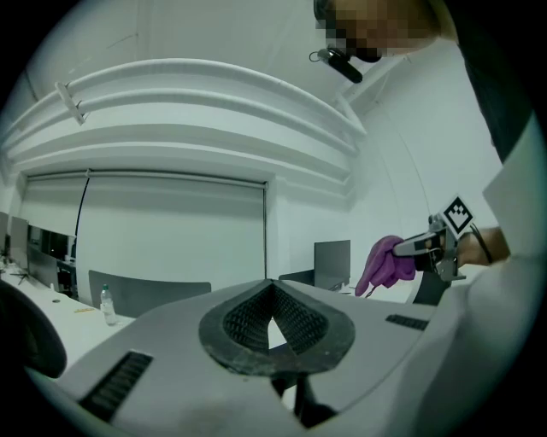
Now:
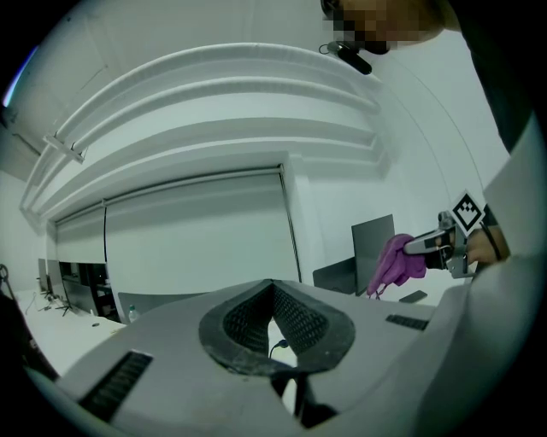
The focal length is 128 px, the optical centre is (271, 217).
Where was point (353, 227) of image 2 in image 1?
[315, 244]
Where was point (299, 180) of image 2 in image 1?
[280, 199]
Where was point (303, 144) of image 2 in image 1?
[289, 170]
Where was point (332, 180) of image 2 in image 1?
[306, 204]
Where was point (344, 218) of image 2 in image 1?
[310, 236]
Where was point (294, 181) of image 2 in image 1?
[275, 198]
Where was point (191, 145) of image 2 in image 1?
[193, 144]
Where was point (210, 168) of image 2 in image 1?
[205, 170]
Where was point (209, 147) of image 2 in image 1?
[211, 151]
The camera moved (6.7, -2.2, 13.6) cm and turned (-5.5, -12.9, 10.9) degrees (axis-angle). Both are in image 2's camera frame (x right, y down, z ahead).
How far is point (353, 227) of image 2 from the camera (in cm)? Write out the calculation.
Same point in image 1: (315, 244)
Lens distortion: too large to triangulate
Estimated depth ≈ 54.4 cm
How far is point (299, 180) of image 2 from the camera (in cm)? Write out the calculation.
Same point in image 1: (280, 199)
Lens distortion: small
With the camera's turn undone = (280, 199) rotated by (5.5, 12.9, -10.9) degrees = (305, 181)
Shift in x = 305 − 299 = 6 px, too small to triangulate
Estimated depth ≈ 82.8 cm
